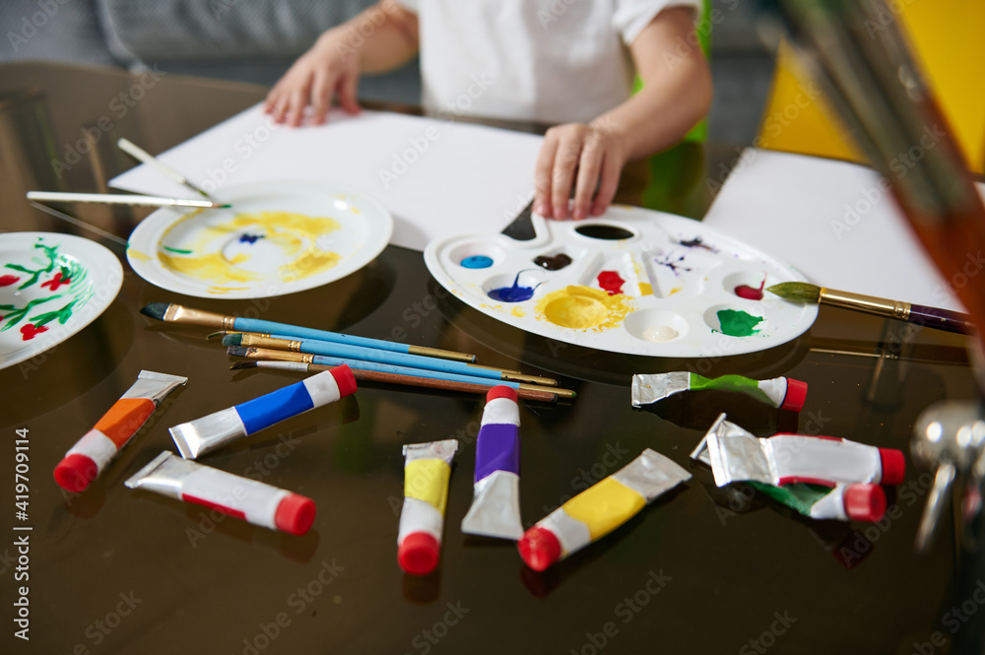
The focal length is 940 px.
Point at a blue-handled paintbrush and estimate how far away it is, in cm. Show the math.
Position in the image: (379, 356)
Endpoints: (223, 338), (557, 382)
Span in pixels = √((557 − 223)² + (382 − 338)²) = 337 px
Actual span ≈ 16.6 cm
Depth = focal length × actual span ÷ span in pixels = 940 × 16.6 ÷ 337 = 46.3 cm
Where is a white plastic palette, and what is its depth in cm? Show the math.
Position in the image: (625, 286)
Endpoints: (425, 259), (815, 306)
Span in pixels = √((815 − 425)² + (306 − 259)²) = 393 px
Actual span ≈ 21.9 cm
Depth = focal length × actual span ÷ span in pixels = 940 × 21.9 ÷ 393 = 52.4 cm
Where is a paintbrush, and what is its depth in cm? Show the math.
Position in the image: (385, 369)
Endpoints: (229, 349), (574, 393)
Span in pixels = √((574 − 229)² + (393 − 349)²) = 348 px
Actual span ≈ 17.1 cm
Depth = focal length × actual span ÷ span in pixels = 940 × 17.1 ÷ 348 = 46.2 cm
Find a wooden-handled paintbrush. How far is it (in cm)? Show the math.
Position in the image: (402, 378)
Endpoints: (233, 363), (556, 396)
Span in pixels = √((556 − 233)² + (396 − 363)²) = 325 px
Actual span ≈ 15.5 cm
Depth = focal length × actual span ÷ span in pixels = 940 × 15.5 ÷ 325 = 44.8 cm
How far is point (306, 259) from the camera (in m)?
0.56
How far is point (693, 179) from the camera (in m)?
0.67
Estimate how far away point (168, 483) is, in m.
0.39
